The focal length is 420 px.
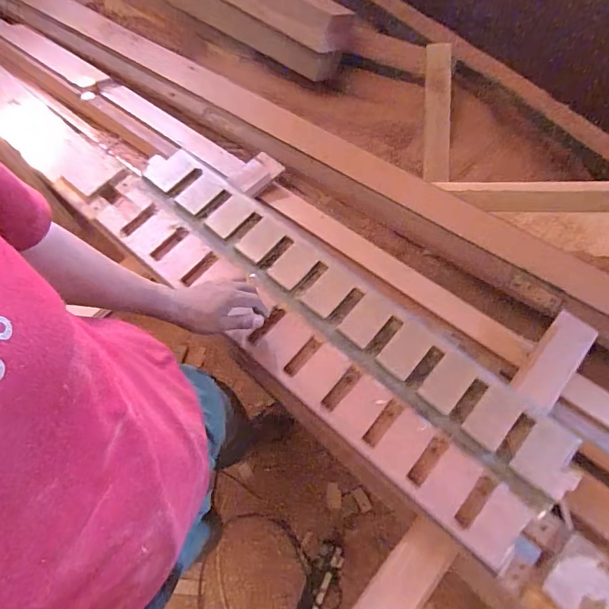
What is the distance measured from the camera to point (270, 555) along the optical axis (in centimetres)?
131.4

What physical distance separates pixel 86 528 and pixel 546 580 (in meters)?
0.604

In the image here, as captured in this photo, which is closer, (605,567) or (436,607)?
(605,567)

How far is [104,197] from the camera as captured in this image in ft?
2.820

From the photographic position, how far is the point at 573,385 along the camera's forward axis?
768 mm

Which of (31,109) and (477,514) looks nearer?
(477,514)

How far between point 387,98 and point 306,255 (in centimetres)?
60.8

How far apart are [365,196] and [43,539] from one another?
34.91 inches

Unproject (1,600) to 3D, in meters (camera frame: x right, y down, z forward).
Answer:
(-0.152, 0.148, 0.210)

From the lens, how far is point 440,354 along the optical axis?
0.695m

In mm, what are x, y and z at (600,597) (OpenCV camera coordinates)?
(392, 387, 554)

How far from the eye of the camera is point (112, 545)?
0.982ft

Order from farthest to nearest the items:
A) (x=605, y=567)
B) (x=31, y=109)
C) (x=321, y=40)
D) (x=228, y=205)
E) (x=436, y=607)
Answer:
(x=436, y=607) > (x=31, y=109) > (x=321, y=40) > (x=228, y=205) > (x=605, y=567)

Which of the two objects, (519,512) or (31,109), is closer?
(519,512)

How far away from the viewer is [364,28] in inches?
40.17

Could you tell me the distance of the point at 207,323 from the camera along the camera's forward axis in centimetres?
60.3

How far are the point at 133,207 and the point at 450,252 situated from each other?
678mm

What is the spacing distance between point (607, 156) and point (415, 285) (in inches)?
25.04

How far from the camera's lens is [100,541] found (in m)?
0.286

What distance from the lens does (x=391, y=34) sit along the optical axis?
1032 millimetres

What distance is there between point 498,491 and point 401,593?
210 mm

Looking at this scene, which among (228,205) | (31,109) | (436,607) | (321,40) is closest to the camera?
(228,205)

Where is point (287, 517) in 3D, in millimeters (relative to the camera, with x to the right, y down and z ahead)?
(-56, 692, 1363)
